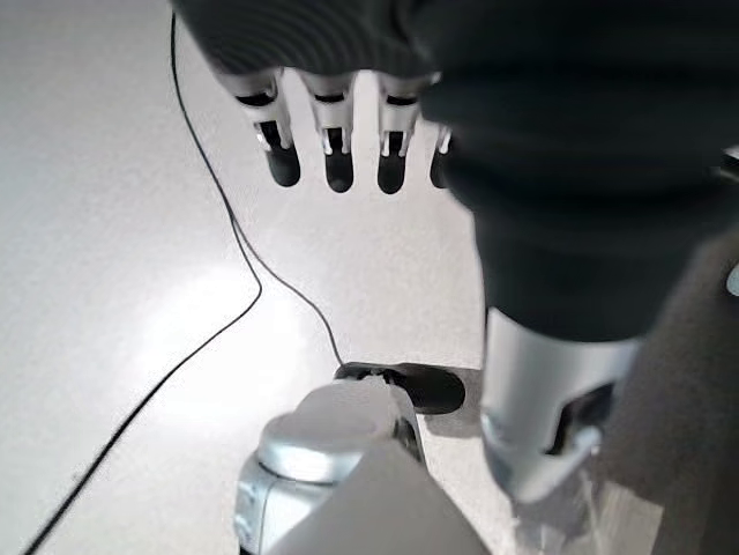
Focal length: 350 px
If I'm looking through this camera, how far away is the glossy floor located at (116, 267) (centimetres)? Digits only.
65.3
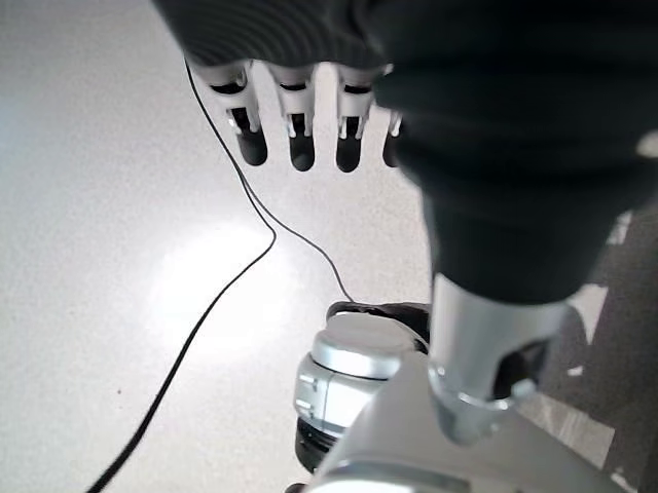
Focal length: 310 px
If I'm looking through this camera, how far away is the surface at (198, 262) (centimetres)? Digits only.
66.9
